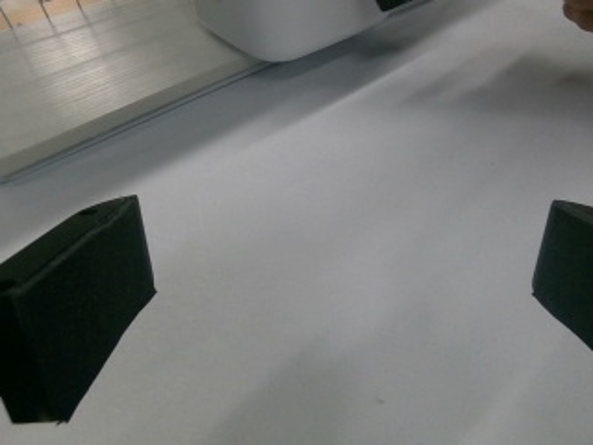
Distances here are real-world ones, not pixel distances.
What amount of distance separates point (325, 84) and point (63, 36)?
190mm

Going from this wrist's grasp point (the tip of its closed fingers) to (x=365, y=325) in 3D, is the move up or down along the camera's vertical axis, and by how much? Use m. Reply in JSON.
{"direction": "down", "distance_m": 0.037}

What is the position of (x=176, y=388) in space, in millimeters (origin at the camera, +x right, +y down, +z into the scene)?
(-41, 58, 142)

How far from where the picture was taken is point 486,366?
13.9 centimetres

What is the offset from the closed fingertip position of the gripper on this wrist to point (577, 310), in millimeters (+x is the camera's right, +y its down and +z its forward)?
(42, 16, -32)

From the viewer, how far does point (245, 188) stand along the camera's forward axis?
0.204 meters

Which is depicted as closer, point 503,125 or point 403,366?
point 403,366

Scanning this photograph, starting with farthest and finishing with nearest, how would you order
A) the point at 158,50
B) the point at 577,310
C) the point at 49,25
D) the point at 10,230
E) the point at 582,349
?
the point at 49,25 > the point at 158,50 > the point at 10,230 > the point at 582,349 > the point at 577,310

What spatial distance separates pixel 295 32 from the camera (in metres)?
0.233

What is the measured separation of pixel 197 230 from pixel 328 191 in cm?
6.6

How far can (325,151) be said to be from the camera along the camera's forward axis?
8.64 inches

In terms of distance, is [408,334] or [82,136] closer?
[408,334]

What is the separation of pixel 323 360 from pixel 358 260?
46 millimetres

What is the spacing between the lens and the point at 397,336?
14.9cm

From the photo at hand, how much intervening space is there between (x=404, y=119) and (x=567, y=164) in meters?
0.090

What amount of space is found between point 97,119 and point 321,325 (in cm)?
16.8

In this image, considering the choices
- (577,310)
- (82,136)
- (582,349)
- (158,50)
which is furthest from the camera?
(158,50)

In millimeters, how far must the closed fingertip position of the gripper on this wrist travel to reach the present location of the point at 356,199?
86

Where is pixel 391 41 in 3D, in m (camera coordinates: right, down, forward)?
(0.071, -0.134, 0.295)

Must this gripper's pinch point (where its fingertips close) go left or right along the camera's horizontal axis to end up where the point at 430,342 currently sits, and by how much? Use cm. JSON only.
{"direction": "right", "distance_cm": 3.5}

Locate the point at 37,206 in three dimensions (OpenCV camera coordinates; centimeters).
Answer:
(-12.7, -0.8, 20.4)

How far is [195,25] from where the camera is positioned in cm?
29.1

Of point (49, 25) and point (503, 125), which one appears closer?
point (503, 125)

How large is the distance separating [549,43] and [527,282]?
0.221 m

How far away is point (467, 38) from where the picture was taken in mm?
294

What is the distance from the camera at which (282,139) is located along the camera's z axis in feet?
0.746

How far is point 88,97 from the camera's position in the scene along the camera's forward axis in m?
0.237
